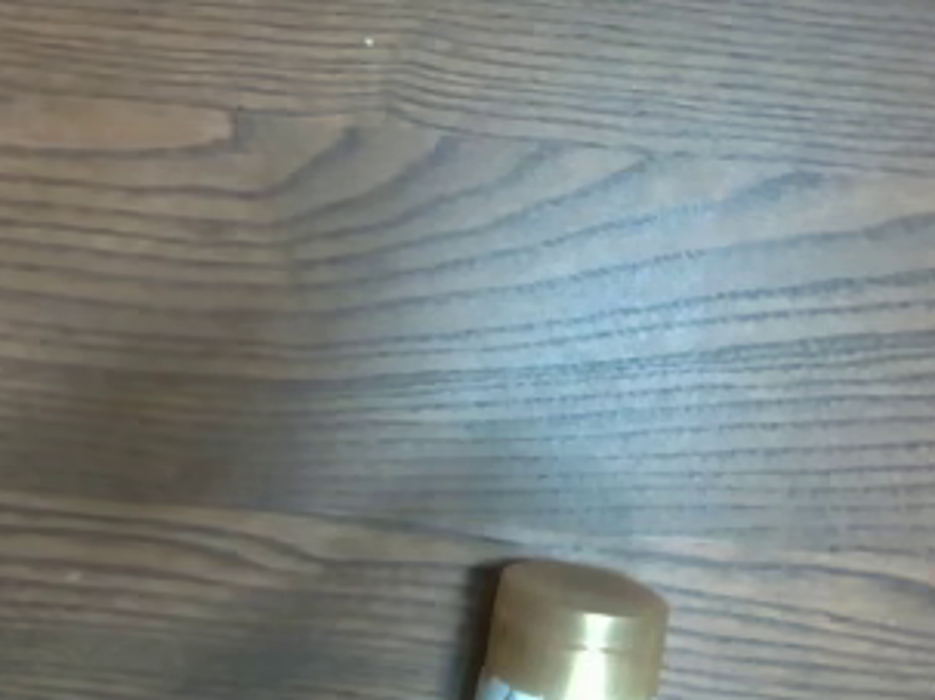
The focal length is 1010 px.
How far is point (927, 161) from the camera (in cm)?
31.8
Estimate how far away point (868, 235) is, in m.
0.316
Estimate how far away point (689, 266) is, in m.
0.313
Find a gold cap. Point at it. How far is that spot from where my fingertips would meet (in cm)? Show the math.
Where the fingertips would meet: pixel (429, 690), depth ≈ 9.5 cm
Gold cap: pixel (575, 621), depth ≈ 26.0 cm
Forward = object depth - fingertip depth = 26.0 - 9.5 = 16.5 cm
Right of the fingertips ≈ 3.6 cm
Down from the fingertips ≈ 4.0 cm
Distance = √(forward² + right² + down²) = √(16.5² + 3.6² + 4.0²) = 17.4 cm
